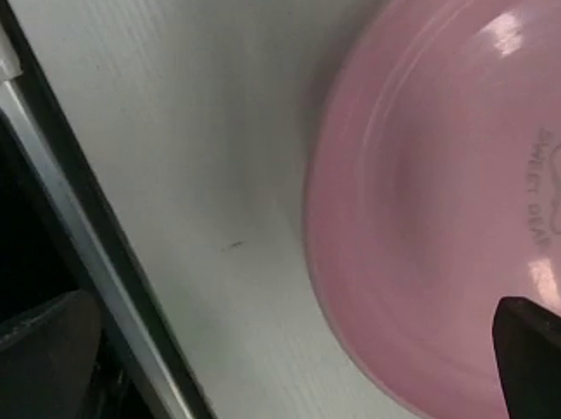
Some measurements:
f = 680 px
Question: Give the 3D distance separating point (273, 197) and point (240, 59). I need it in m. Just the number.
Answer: 0.046

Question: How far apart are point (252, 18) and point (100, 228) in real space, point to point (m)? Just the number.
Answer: 0.090

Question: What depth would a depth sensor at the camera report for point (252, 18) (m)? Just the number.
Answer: 0.197

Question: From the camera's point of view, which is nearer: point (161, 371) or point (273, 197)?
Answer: point (273, 197)

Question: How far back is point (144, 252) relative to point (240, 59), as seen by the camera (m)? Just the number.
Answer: 0.032

